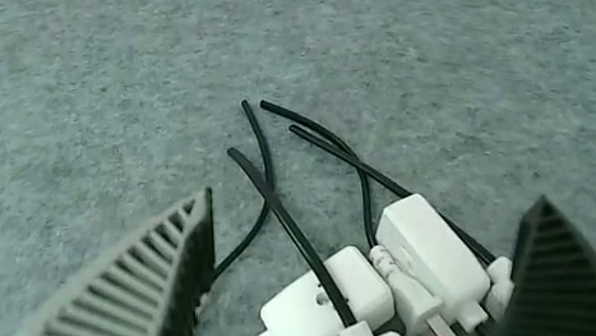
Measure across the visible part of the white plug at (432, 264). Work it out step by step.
Physical size ≈ 2.4 cm
Edges: (416, 278), (463, 240)
Size in pixels = sqrt((463 - 416)^2 + (278 - 240)^2) = 60 px
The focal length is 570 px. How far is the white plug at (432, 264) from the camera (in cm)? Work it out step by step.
Depth = focal length * physical size / size in pixels = 570 * 2.4 / 60 = 22.8 cm
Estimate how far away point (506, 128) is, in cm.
27.7
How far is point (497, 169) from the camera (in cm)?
26.4
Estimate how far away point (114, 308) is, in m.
0.088
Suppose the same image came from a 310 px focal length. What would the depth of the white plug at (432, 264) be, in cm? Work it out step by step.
Depth = focal length * physical size / size in pixels = 310 * 2.4 / 60 = 12.4 cm
